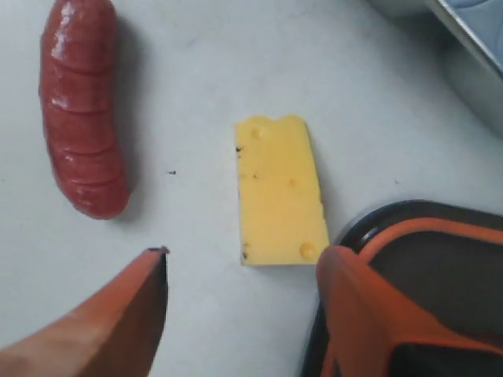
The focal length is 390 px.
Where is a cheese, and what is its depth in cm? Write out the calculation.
Pixel: (284, 227)
Opposite edges: (239, 192), (319, 188)
Span in pixels = √((319 − 239)² + (192 − 188)²) = 80 px
Real span ≈ 3.2 cm
Distance = focal length × real span ÷ span in pixels = 390 × 3.2 ÷ 80 = 15.6 cm
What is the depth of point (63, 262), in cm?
18.5
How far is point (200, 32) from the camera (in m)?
0.172
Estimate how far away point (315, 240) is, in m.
0.150
